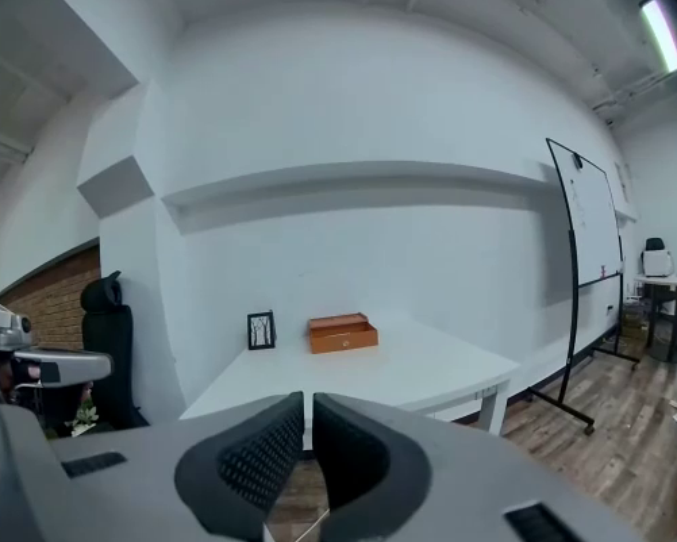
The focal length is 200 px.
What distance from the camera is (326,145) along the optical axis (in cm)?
89.2

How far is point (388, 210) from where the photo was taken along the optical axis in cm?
109.9

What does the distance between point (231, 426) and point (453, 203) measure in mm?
1425

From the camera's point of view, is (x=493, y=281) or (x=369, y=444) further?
(x=493, y=281)

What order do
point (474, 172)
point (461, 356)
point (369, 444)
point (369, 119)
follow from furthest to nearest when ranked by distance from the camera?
point (474, 172) > point (369, 119) > point (461, 356) > point (369, 444)

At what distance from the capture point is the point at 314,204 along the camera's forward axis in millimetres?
1031

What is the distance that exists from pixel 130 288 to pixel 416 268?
147.0 cm

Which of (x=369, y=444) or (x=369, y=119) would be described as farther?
(x=369, y=119)

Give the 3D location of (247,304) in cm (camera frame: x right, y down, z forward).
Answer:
(-45.1, 16.7, 94.7)

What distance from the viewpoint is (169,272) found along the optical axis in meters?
0.769

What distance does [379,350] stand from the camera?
2.249 ft

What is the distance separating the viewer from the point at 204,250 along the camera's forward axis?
92.0 centimetres

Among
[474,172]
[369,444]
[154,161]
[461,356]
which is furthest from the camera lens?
[474,172]

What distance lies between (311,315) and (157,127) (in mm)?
1267

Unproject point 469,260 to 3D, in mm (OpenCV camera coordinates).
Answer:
(800, -76, 1179)

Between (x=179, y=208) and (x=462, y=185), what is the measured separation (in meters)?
1.675

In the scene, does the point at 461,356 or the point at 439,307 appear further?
the point at 439,307

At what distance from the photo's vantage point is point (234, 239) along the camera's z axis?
95.1 cm

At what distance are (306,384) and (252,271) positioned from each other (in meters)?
0.655

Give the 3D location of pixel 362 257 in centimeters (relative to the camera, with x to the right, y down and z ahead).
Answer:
(12.5, -6.9, 105.9)

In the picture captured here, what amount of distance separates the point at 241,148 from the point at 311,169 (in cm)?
34.6

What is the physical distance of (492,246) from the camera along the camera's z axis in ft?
4.008

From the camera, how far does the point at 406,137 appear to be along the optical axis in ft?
3.191
